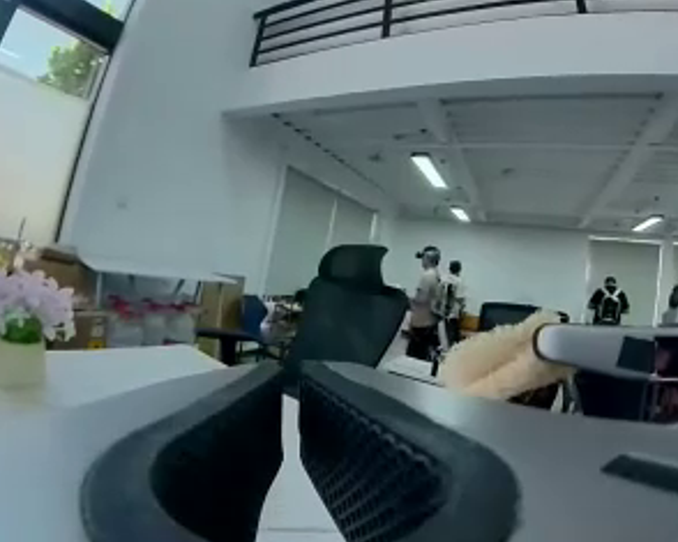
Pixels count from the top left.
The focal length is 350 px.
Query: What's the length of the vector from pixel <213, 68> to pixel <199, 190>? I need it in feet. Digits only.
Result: 4.0
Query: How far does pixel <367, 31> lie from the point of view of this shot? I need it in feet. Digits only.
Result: 8.4
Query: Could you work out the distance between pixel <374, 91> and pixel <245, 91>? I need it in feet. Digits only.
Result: 4.4
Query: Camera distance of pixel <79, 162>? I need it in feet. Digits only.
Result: 7.0
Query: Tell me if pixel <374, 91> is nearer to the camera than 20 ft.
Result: Yes.
